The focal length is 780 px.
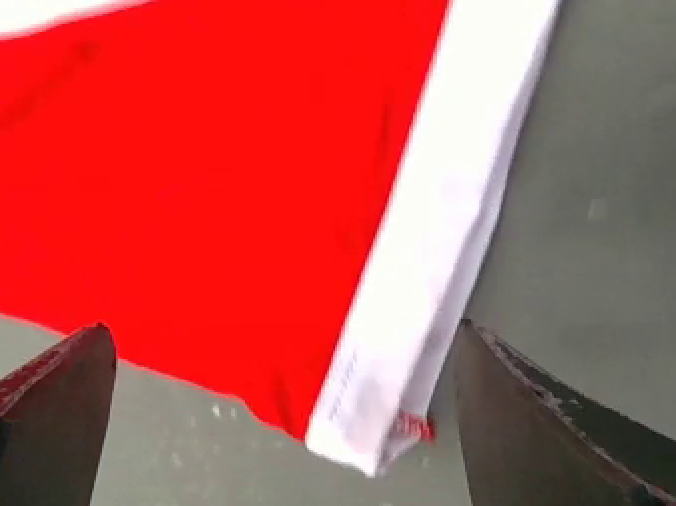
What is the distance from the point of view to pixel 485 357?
0.128 meters

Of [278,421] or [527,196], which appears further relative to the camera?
[278,421]

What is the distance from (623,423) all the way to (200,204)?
123mm

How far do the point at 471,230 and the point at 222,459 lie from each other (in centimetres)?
11.6

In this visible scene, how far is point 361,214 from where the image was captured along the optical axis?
178mm

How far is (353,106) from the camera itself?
0.170 m

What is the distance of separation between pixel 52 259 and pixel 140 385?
47mm

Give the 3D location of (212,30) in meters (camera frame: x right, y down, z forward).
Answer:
(-0.028, -0.050, 0.173)

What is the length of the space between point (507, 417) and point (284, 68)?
3.65 inches

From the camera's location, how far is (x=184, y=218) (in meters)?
0.199

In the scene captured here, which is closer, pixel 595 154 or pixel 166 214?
pixel 595 154

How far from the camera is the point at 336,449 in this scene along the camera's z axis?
0.193m

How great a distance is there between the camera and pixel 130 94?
189 mm

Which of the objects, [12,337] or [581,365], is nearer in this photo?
[581,365]

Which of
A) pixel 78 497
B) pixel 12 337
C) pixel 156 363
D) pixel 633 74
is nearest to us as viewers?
pixel 78 497

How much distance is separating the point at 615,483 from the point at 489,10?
0.330ft

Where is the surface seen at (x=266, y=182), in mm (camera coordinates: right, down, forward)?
(-17, -17, 185)

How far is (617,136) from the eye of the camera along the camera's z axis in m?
0.158

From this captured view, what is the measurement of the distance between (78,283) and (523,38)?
0.143m

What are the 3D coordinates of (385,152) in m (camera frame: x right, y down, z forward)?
(0.010, -0.022, 0.172)

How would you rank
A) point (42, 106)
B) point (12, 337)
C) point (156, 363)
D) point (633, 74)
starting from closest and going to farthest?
point (633, 74)
point (42, 106)
point (156, 363)
point (12, 337)

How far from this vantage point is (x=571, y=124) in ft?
0.527

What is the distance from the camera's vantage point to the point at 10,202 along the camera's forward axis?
0.223 m
